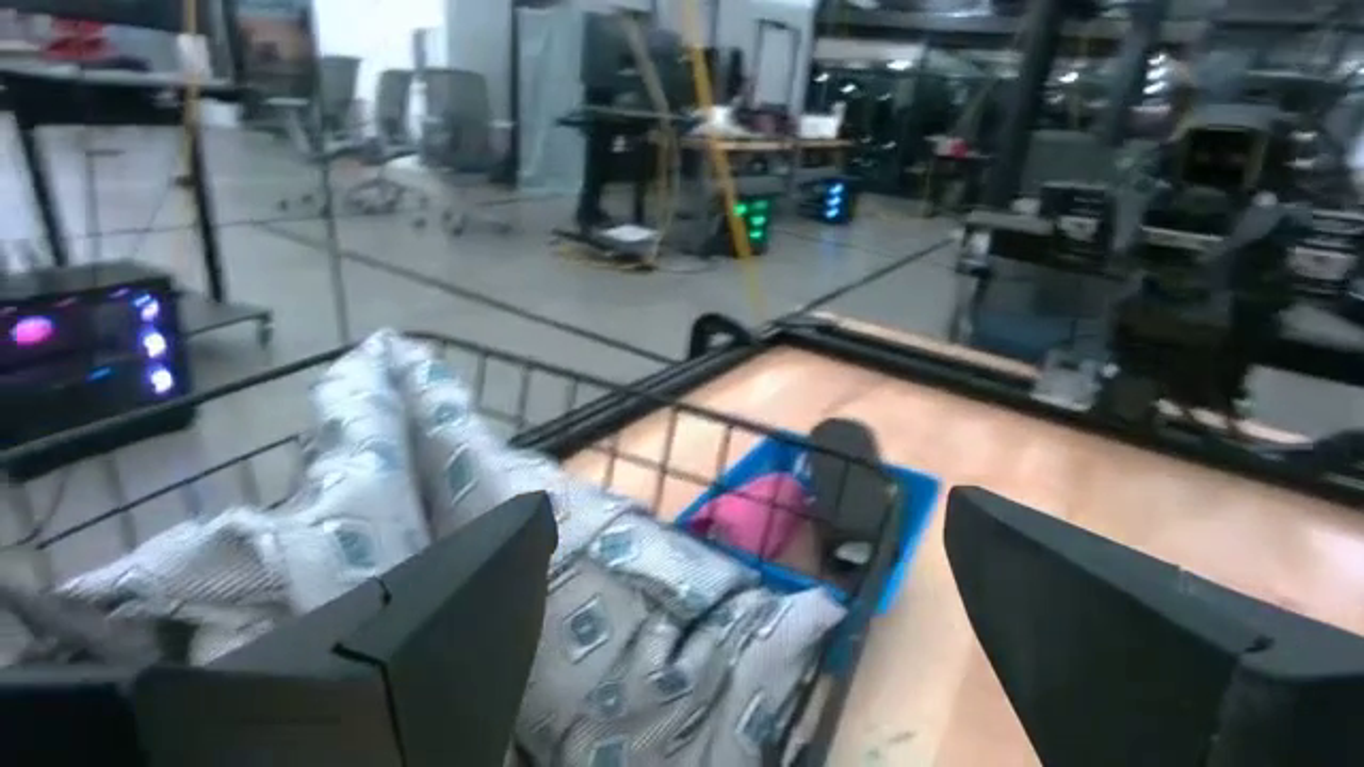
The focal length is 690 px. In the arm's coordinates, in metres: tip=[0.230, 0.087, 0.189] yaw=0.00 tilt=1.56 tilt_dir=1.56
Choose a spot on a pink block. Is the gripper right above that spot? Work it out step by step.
Pink block: pixel (757, 512)
Spot straight below the gripper: below the picture
Offset right in the picture ≈ 0.043 m
Offset up in the picture ≈ 0.226 m
Picture right, in the arm's axes = (cos(yaw), sin(yaw)) = (cos(0.00), sin(0.00)) = (1.000, 0.000)
Picture up, in the arm's axes = (-sin(yaw), cos(yaw)) = (0.000, 1.000)
Move = offset right × picture right + offset up × picture up = 0.043 × (1.000, 0.000) + 0.226 × (0.000, 1.000) = (0.043, 0.226) m
New position = tip + move = (0.230, 0.087) + (0.043, 0.226) = (0.273, 0.313) m
Distance to move = √(0.043² + 0.226²) = 0.230 m
Lined up (within 0.02 m)? 0.230 ≥ 0.02, so no
